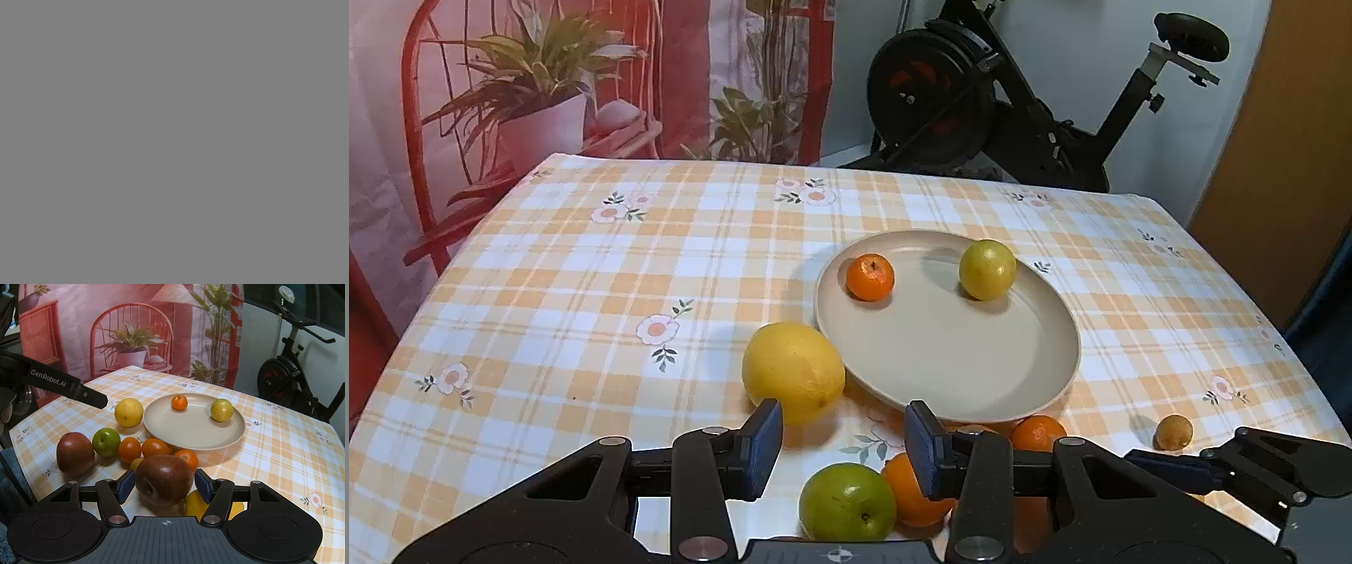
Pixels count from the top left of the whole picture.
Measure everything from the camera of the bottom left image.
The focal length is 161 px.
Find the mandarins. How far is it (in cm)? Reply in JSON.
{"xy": [155, 447], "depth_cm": 22.6}
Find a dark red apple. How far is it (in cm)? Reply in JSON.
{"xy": [164, 478], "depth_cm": 12.8}
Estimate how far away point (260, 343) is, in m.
1.158
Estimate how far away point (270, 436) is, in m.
0.288
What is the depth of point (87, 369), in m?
0.652
